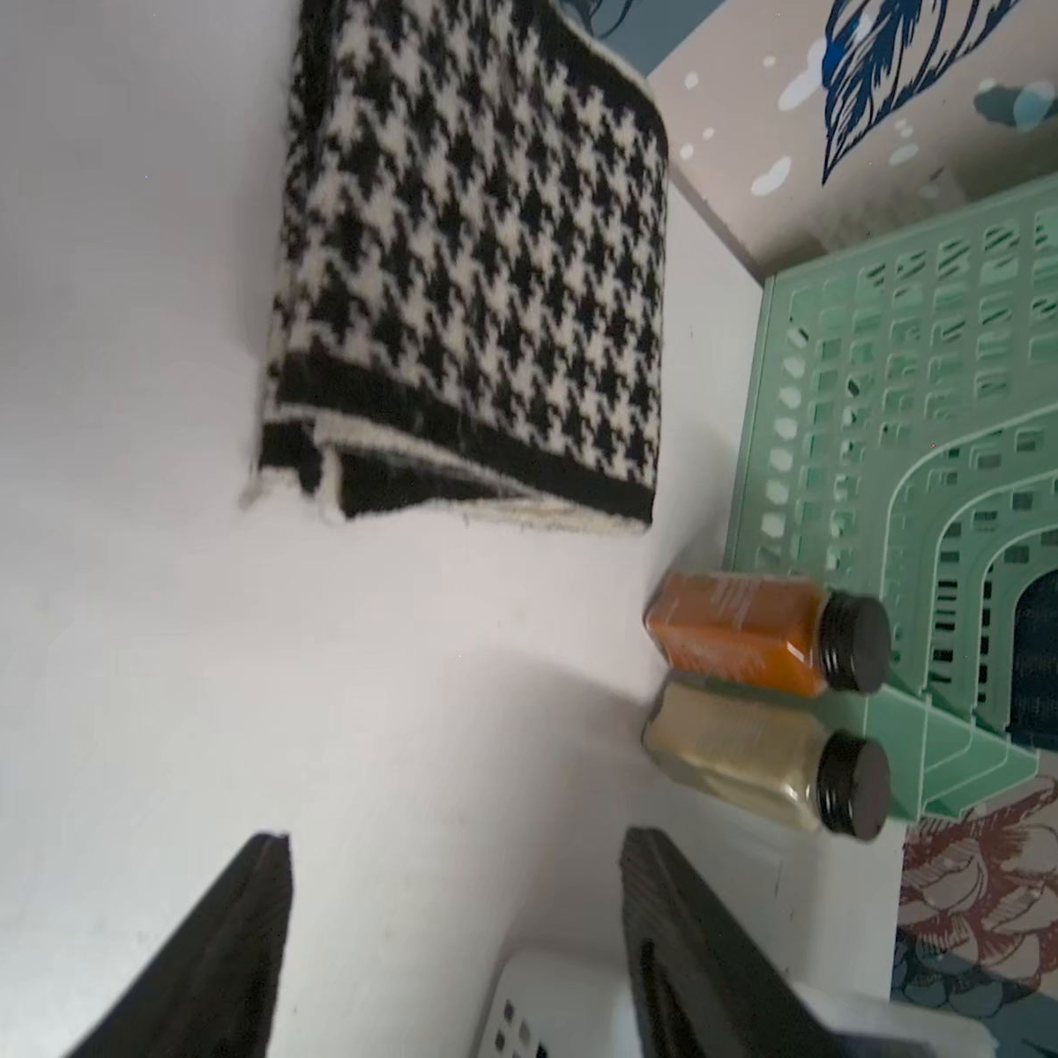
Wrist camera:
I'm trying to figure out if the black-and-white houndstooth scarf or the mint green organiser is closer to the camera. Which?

The black-and-white houndstooth scarf.

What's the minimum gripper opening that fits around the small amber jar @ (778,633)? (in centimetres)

5.1 cm.

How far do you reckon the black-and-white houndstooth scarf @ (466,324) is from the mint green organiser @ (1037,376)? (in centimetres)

28.8 cm.

